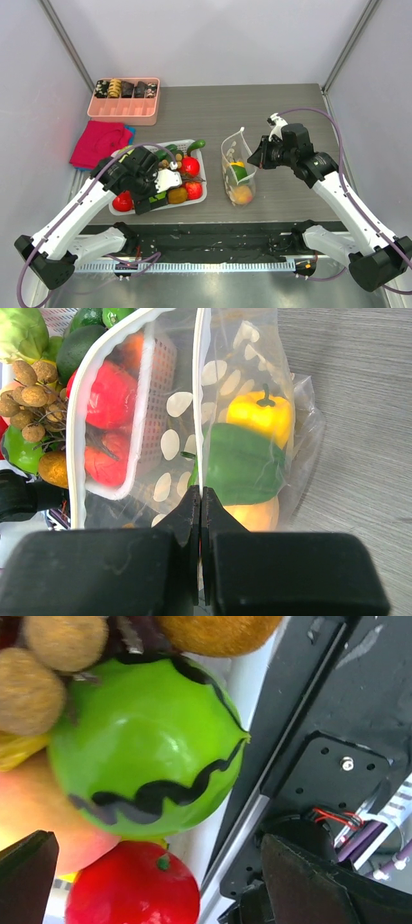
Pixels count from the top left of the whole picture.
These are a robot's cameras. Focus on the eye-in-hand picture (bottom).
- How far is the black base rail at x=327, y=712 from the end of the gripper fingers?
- 18.8 cm
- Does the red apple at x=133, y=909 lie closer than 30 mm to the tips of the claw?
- nope
